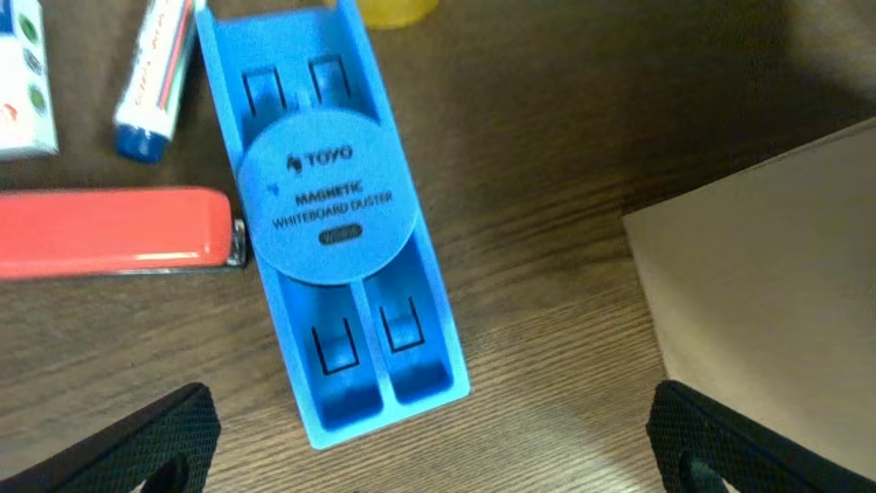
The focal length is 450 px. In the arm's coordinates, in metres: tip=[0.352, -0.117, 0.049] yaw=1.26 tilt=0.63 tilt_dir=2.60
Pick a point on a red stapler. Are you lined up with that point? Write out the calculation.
Red stapler: pixel (117, 233)
Going straight down, the gripper lands at: (410, 375)
Gap right in the picture ≈ -0.078 m
Gap up in the picture ≈ 0.039 m
Picture right, in the arm's axes = (cos(yaw), sin(yaw)) = (cos(1.26), sin(1.26)) = (0.306, 0.952)
Picture up, in the arm's axes = (-sin(yaw), cos(yaw)) = (-0.952, 0.306)
Move = gap right × picture right + gap up × picture up = -0.078 × (0.306, 0.952) + 0.039 × (-0.952, 0.306) = (-0.061, -0.062) m
Goal = tip + move = (0.352, -0.117) + (-0.061, -0.062) = (0.291, -0.179) m
Distance to move = √((-0.061)² + (-0.062)²) = 0.087 m
Lined up (within 0.02 m)? 0.087 ≥ 0.02, so no
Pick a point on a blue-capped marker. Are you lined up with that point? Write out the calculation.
Blue-capped marker: pixel (158, 74)
Going straight down, the gripper lands at: (410, 375)
Gap right in the picture ≈ -0.084 m
Gap up in the picture ≈ 0.094 m
Picture right, in the arm's axes = (cos(yaw), sin(yaw)) = (cos(1.26), sin(1.26)) = (0.306, 0.952)
Picture up, in the arm's axes = (-sin(yaw), cos(yaw)) = (-0.952, 0.306)
Move = gap right × picture right + gap up × picture up = -0.084 × (0.306, 0.952) + 0.094 × (-0.952, 0.306) = (-0.115, -0.051) m
Goal = tip + move = (0.352, -0.117) + (-0.115, -0.051) = (0.237, -0.168) m
Distance to move = √((-0.115)² + (-0.051)²) = 0.126 m
Lined up (within 0.02 m)? 0.126 ≥ 0.02, so no
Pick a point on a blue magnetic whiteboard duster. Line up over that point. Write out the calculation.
Blue magnetic whiteboard duster: pixel (336, 221)
Going straight down, the gripper lands at: (410, 375)
Gap right in the picture ≈ -0.025 m
Gap up in the picture ≈ 0.048 m
Picture right, in the arm's axes = (cos(yaw), sin(yaw)) = (cos(1.26), sin(1.26)) = (0.306, 0.952)
Picture up, in the arm's axes = (-sin(yaw), cos(yaw)) = (-0.952, 0.306)
Move = gap right × picture right + gap up × picture up = -0.025 × (0.306, 0.952) + 0.048 × (-0.952, 0.306) = (-0.053, -0.009) m
Goal = tip + move = (0.352, -0.117) + (-0.053, -0.009) = (0.299, -0.126) m
Distance to move = √((-0.053)² + (-0.009)²) = 0.054 m
Lined up to begin with (within 0.02 m)? 0.054 ≥ 0.02, so no
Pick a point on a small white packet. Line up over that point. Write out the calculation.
Small white packet: pixel (25, 74)
Going straight down, the gripper lands at: (410, 375)
Gap right in the picture ≈ -0.119 m
Gap up in the picture ≈ 0.090 m
Picture right, in the arm's axes = (cos(yaw), sin(yaw)) = (cos(1.26), sin(1.26)) = (0.306, 0.952)
Picture up, in the arm's axes = (-sin(yaw), cos(yaw)) = (-0.952, 0.306)
Move = gap right × picture right + gap up × picture up = -0.119 × (0.306, 0.952) + 0.090 × (-0.952, 0.306) = (-0.122, -0.086) m
Goal = tip + move = (0.352, -0.117) + (-0.122, -0.086) = (0.230, -0.203) m
Distance to move = √((-0.122)² + (-0.086)²) = 0.149 m
Lined up to begin with (within 0.02 m)? 0.149 ≥ 0.02, so no
